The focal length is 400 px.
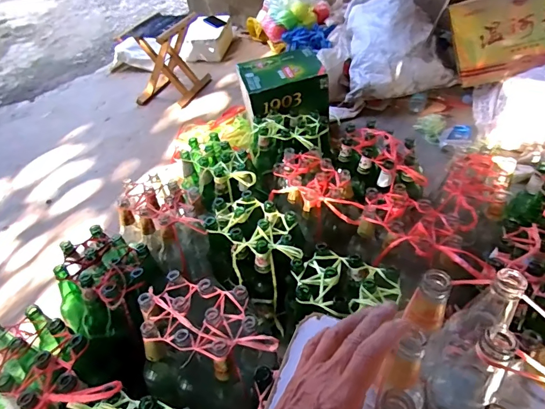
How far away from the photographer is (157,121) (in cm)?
168.2

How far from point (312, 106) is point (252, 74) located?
21.0 cm

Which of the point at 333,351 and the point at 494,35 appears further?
the point at 494,35

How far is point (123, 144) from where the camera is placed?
156.0cm

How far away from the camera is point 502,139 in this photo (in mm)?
1290

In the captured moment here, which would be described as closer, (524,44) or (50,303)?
(50,303)

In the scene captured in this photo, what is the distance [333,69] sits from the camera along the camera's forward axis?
1.54m

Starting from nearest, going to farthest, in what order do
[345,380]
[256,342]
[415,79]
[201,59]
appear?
[345,380] → [256,342] → [415,79] → [201,59]

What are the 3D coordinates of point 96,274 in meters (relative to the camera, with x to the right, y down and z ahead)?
(-0.360, 0.142, 0.812)

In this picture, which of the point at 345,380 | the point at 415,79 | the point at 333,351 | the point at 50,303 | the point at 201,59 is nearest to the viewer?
the point at 345,380

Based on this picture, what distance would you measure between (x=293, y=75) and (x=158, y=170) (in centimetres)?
56.3

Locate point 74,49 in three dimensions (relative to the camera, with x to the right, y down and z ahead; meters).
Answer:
(-1.255, -0.987, 2.482)

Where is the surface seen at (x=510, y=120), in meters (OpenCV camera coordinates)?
(0.735, -0.263, 1.258)

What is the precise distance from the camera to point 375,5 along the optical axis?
1564 millimetres

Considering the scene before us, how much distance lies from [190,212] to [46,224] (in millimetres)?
649

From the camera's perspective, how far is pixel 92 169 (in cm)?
145.0

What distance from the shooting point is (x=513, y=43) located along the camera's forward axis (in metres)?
1.31

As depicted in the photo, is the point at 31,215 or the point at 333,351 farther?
the point at 31,215

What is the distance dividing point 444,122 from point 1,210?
156.3cm

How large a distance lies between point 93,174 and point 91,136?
301 millimetres

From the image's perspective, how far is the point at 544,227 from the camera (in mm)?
806

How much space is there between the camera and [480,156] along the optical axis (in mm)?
956

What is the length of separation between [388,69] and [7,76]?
220.1 cm
